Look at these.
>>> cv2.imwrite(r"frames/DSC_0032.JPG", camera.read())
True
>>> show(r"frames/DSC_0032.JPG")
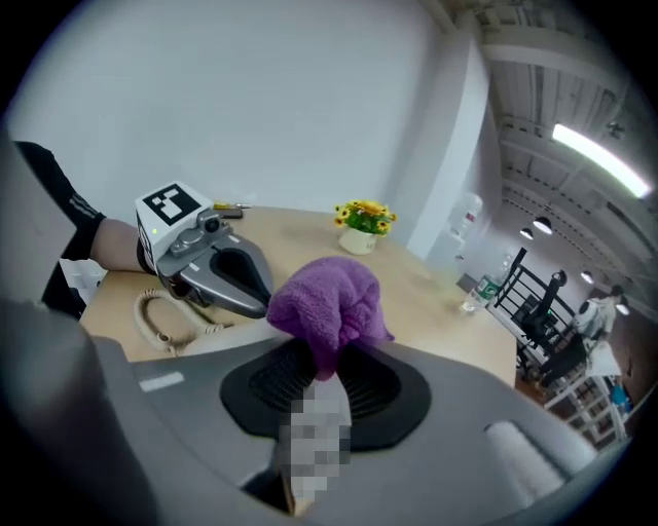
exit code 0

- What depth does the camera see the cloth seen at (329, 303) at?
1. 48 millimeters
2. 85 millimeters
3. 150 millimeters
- 2
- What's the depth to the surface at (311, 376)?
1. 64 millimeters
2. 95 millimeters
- 2
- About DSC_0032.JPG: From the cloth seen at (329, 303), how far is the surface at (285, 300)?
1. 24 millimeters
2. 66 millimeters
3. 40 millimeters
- 1
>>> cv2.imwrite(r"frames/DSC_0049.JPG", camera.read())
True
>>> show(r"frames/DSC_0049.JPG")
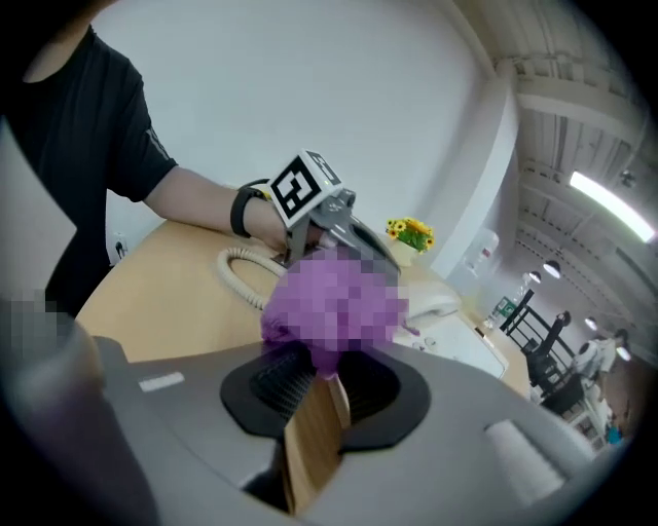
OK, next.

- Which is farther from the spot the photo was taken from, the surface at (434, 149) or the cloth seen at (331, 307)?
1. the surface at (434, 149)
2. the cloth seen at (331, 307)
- 1
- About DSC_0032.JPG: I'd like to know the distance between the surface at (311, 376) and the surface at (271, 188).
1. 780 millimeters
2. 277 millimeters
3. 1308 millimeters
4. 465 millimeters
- 1
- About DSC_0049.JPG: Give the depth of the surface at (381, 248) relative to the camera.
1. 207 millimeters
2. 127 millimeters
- 1
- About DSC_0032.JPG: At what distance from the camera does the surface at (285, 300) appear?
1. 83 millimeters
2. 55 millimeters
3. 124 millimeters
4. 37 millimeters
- 1
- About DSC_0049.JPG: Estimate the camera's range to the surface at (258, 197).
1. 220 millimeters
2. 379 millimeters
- 1
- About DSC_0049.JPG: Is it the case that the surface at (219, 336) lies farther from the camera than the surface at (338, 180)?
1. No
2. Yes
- 1
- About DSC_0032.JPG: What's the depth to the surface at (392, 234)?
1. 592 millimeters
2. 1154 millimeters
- 2
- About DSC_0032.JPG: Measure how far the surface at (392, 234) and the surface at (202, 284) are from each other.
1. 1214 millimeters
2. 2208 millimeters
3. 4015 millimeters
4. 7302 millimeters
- 1
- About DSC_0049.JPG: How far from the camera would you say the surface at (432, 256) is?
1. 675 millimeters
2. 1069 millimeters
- 2
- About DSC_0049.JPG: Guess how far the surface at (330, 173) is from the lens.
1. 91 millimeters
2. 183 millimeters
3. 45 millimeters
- 2
